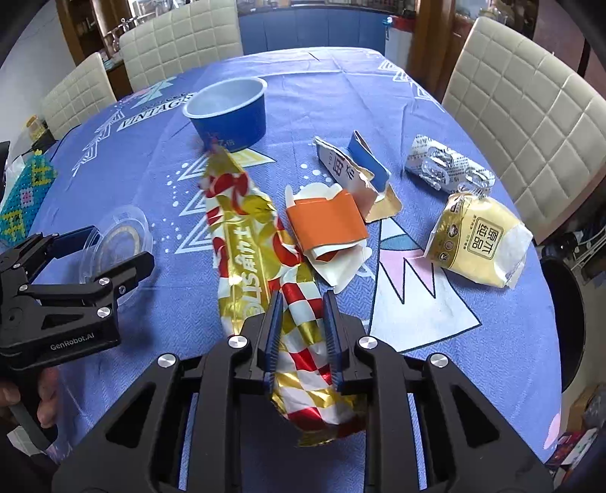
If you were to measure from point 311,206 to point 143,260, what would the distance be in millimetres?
115

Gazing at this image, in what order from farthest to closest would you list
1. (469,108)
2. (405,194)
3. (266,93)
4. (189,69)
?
(189,69)
(469,108)
(266,93)
(405,194)

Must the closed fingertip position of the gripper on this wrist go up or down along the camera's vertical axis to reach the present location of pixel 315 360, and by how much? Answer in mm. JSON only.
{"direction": "down", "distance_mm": 22}

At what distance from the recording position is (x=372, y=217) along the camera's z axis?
164 mm

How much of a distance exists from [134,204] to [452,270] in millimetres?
279

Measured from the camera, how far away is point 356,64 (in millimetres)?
325

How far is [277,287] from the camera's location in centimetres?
13.1

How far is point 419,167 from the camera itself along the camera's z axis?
0.526 feet

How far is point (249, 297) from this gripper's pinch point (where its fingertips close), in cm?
3.2

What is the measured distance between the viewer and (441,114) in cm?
24.2

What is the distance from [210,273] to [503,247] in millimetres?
199

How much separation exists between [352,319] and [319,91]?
29.0 centimetres

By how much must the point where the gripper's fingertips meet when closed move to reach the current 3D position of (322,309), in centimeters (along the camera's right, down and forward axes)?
(1.0, -0.1, -0.6)

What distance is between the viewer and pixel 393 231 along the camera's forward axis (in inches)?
6.29

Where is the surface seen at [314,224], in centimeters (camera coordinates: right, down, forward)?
(0.7, -1.0, 12.9)

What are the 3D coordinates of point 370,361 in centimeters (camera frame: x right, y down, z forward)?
(2.3, 4.0, 7.0)

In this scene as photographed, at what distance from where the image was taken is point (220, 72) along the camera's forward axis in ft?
1.132

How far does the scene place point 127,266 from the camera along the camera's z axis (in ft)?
0.377

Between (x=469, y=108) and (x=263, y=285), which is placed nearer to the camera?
(x=263, y=285)

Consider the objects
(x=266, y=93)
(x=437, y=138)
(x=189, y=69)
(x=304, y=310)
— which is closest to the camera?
(x=304, y=310)

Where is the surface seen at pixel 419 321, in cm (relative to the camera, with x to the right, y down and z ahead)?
(7.4, 4.9, 12.8)

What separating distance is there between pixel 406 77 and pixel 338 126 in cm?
23.3

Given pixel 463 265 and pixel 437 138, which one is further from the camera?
pixel 437 138

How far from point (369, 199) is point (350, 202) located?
18 mm

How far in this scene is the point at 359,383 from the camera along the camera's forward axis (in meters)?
0.065

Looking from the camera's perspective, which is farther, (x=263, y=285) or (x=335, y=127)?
(x=335, y=127)

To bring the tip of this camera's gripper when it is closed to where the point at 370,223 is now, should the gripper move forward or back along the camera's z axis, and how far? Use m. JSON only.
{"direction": "forward", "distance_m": 0.035}
